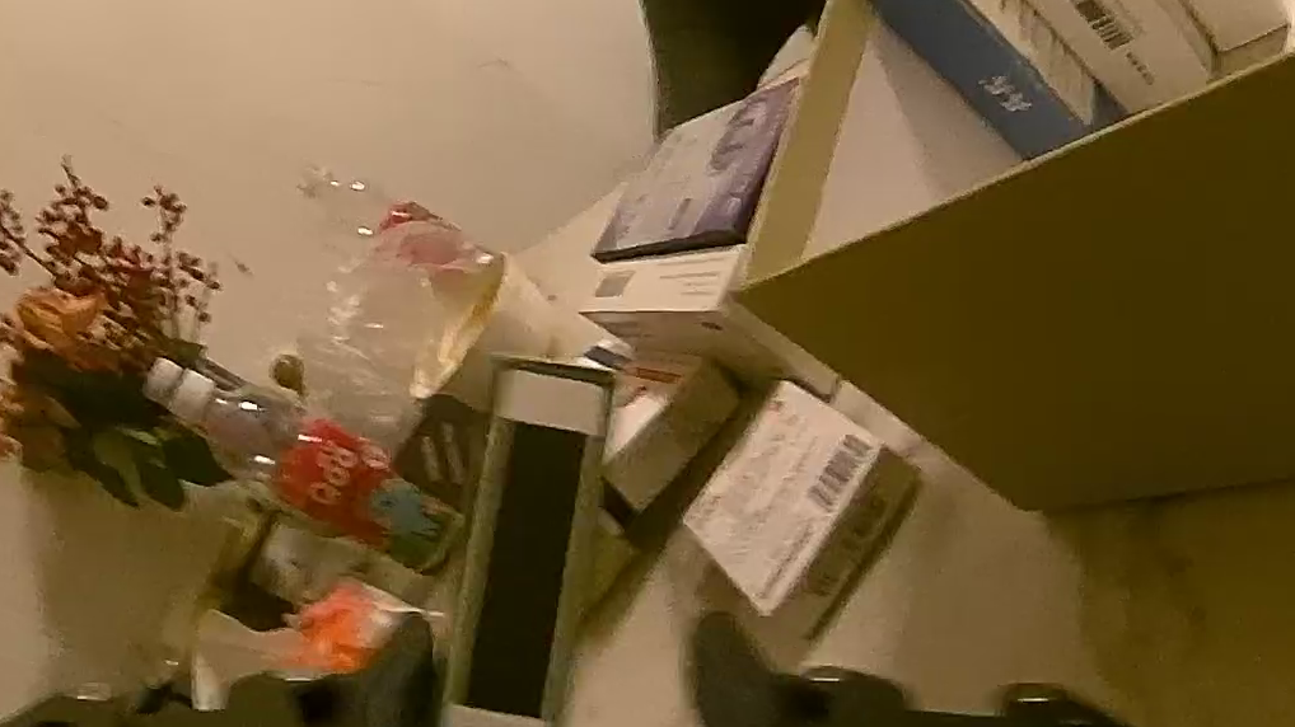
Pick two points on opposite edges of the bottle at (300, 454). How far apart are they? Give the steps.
Real size ~ 5.9 cm
Edges: (277, 498), (322, 415)
Size in pixels = sqrt((322 - 277)**2 + (498 - 415)**2) = 94 px
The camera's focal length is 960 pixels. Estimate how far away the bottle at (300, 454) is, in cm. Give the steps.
Depth = focal length * real size / size in pixels = 960 * 5.9 / 94 = 60.3 cm
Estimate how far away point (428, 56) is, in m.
0.984
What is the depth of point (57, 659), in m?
0.710
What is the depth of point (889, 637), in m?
0.269
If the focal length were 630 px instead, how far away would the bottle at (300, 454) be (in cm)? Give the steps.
Depth = focal length * real size / size in pixels = 630 * 5.9 / 94 = 39.5 cm
